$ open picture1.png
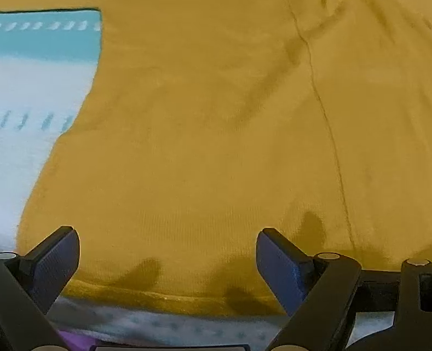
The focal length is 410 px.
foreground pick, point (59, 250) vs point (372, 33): point (59, 250)
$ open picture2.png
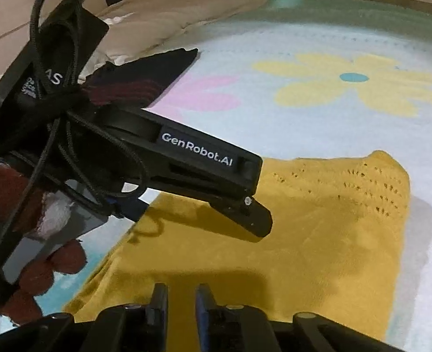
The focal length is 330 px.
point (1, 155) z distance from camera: 13.6 cm
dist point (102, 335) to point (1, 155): 11.3 cm
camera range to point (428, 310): 17.7 cm
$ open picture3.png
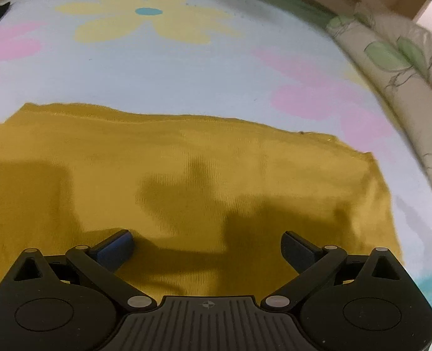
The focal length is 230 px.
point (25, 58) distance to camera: 18.5 cm
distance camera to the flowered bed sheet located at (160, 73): 22.8 cm
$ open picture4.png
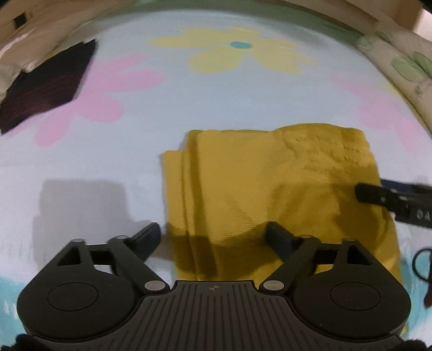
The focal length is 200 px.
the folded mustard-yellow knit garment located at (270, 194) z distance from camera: 14.7 cm
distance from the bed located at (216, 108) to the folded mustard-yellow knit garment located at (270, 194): 12.7 cm
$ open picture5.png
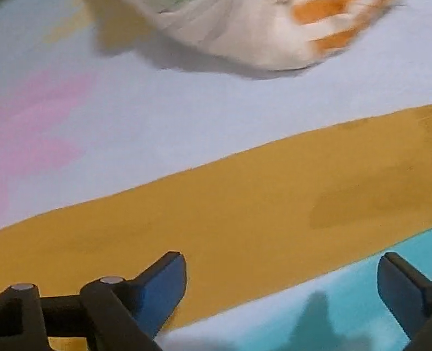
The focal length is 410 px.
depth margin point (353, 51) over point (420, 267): 10.1 cm
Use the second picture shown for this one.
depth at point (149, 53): 73.6 cm
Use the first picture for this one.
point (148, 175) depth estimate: 26.3 cm
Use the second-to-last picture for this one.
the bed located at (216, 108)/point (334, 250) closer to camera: point (334, 250)
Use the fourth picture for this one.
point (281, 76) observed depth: 27.8 cm
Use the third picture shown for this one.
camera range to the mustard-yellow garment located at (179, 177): 16.6 cm
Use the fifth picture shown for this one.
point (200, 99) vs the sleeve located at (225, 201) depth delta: 6.0 cm
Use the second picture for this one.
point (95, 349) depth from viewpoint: 6.4 cm
